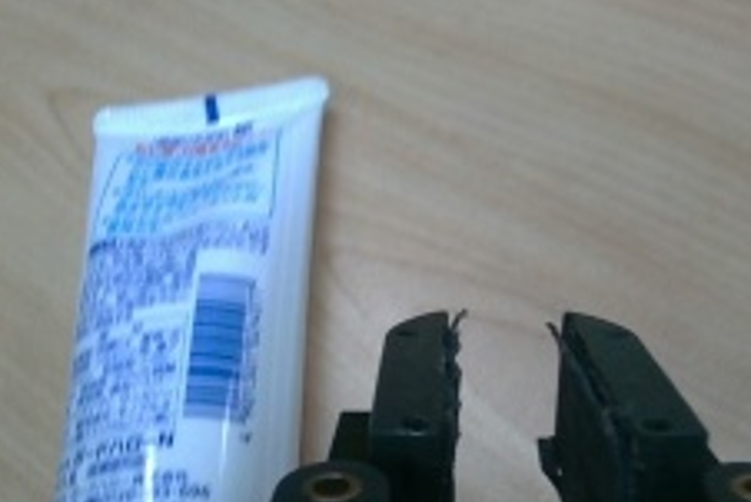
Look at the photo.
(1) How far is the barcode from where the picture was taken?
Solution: 140 mm
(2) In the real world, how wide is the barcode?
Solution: 11 mm
